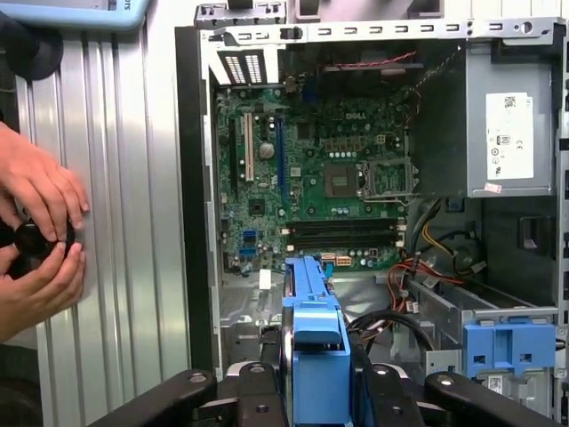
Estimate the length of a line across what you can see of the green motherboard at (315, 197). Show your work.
Real span ≈ 19.6 cm
Edges: (315, 102), (316, 254)
Span in the image = √((316 - 315)² + (254 - 102)²) = 152 px
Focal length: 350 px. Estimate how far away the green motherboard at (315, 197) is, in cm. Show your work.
Distance from the camera = focal length · real span / span in the image = 350 · 19.6 / 152 = 45.1 cm
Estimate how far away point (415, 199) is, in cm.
46.8
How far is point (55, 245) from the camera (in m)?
0.438
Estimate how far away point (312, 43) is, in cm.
30.1
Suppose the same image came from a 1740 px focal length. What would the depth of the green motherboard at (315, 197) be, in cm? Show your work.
Distance from the camera = focal length · real span / span in the image = 1740 · 19.6 / 152 = 224.4 cm
